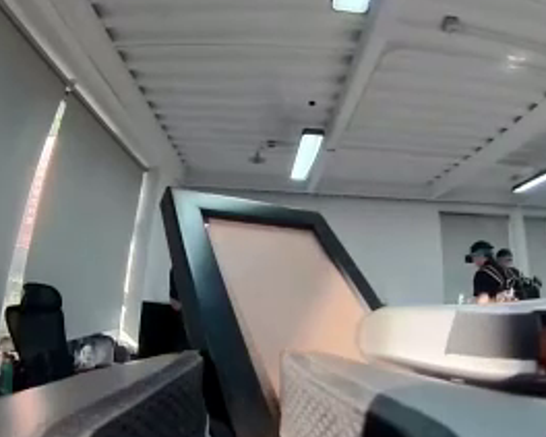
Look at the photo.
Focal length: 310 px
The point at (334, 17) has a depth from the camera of 6.3 feet.
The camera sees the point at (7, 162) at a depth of 5.1 feet.
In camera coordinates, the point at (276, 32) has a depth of 6.9 feet.
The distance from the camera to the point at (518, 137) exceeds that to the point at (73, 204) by 2.6 feet.
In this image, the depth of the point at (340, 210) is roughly 16.2 feet.
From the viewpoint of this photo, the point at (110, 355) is 8.7 feet away.
